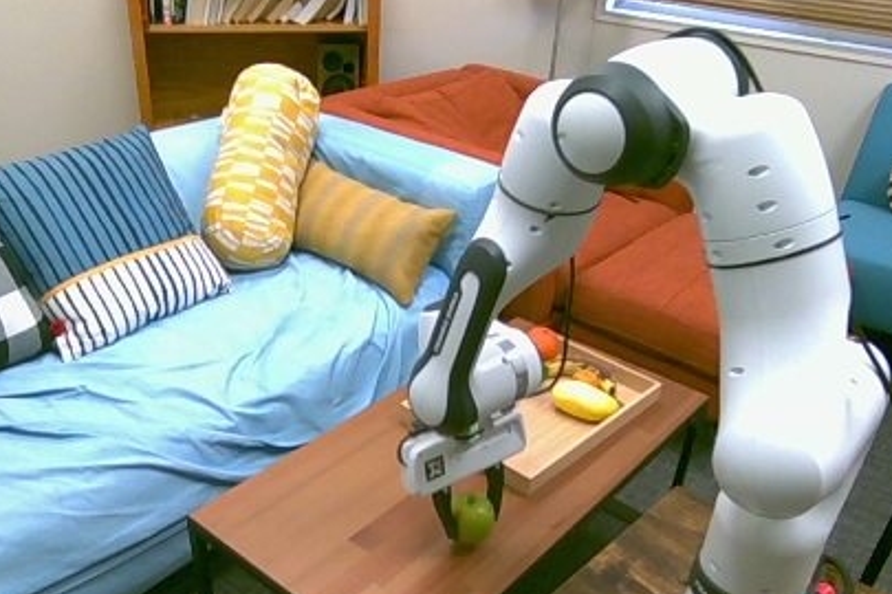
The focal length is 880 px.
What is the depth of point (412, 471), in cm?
117.7
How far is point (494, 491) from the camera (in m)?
1.270
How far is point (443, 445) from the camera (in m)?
1.189
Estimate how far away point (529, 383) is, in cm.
108.2
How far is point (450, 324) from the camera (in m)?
0.991
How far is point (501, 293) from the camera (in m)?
0.939
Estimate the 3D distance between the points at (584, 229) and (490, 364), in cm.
19.7
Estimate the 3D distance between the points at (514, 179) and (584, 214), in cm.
8.5
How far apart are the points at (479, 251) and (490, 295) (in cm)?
4.9
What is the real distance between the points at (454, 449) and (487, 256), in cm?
34.8
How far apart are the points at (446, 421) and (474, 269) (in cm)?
18.8
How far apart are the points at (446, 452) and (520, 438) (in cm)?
12.8
